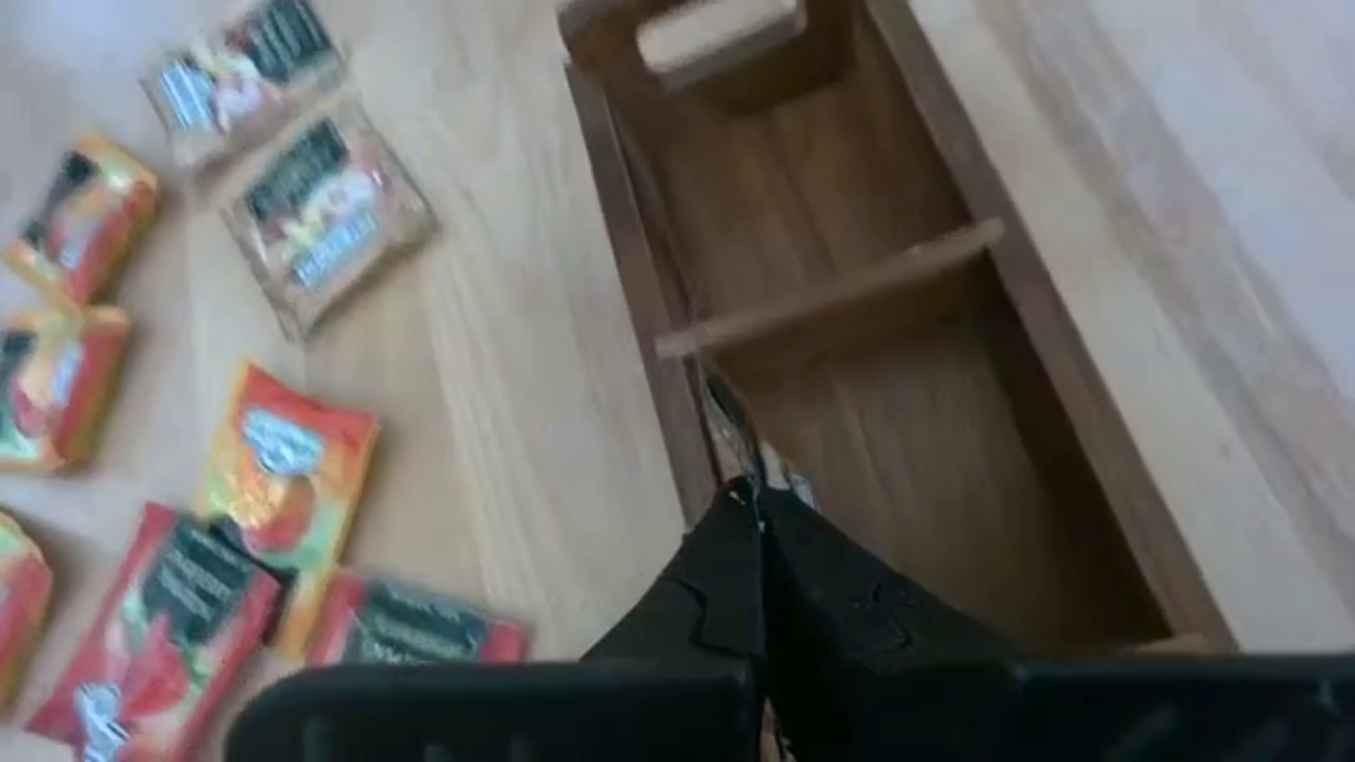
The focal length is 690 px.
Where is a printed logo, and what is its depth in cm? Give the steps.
Location: (288, 447)
Edge pixels: (267, 471), (290, 422)
Span in pixels = √((290 − 267)² + (471 − 422)²) = 54 px
Physical span ≈ 1.7 cm
Distance = focal length × physical span ÷ span in pixels = 690 × 1.7 ÷ 54 = 21.7 cm
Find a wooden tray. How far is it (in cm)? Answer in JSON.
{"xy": [773, 176], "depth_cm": 19.0}
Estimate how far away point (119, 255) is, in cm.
25.9
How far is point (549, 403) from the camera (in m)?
0.197
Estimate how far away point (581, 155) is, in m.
0.217
